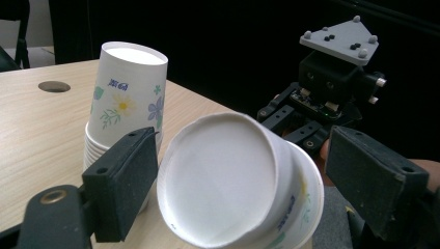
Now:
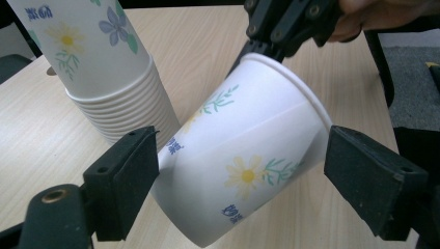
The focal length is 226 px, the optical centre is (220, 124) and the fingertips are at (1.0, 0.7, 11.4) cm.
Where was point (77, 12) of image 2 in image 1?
[142, 94]
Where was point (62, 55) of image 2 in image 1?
[111, 112]
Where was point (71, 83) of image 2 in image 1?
[100, 130]
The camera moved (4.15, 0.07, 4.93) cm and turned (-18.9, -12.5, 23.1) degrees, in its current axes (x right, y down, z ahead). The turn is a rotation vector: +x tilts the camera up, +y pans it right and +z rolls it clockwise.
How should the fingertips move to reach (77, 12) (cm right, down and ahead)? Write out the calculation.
In image 1: (142, 94)
Lens distortion: small
Without the rotation = (142, 94) rotated by (18.9, 12.5, -23.1) degrees = (169, 43)
Disparity in x = 169 - 77 = 92 px
Pixels from centre = 169 - 220 = -51 px
Depth = (focal length * move right - pixels from centre * move ahead) / disparity = (226 * 4.15 - (-51) * 4.93) / 92 = (937.9 - (-251.43)) / 92 = 1189.33 / 92 = 12.9 cm
Right of the camera ≈ -8.3 cm
Down from the camera ≈ -6.5 cm
From the fingertips = (right, down, depth) - fingertips = (-8.3, -6.5, 12.9) - (1.0, 0.7, 11.4) = (-9.3, -7.2, 1.5) cm
Would closing now pinch that exact spot? no
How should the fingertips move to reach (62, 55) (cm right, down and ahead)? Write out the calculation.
In image 1: (111, 112)
Lens distortion: small
Without the rotation = (111, 112) rotated by (18.9, 12.5, -23.1) degrees = (152, 73)
Disparity in x = 152 - 62 = 90 px
Pixels from centre = 152 - 220 = -68 px
Depth = (focal length * move right - pixels from centre * move ahead) / disparity = (226 * 4.15 - (-68) * 4.93) / 90 = (937.9 - (-335.24)) / 90 = 1273.14 / 90 = 14.1 cm
Right of the camera = (x - centre x) * depth / focal length = (62 - 220) * 14.1 / 226 = -9.9 cm
Down from the camera = (y - centre y) * depth / focal length = (55 - 124) * 14.1 / 226 = -4.3 cm
From the fingertips = (right, down, depth) - fingertips = (-9.9, -4.3, 14.1) - (1.0, 0.7, 11.4) = (-10.9, -5.0, 2.7) cm
Would closing now pinch that exact spot? no
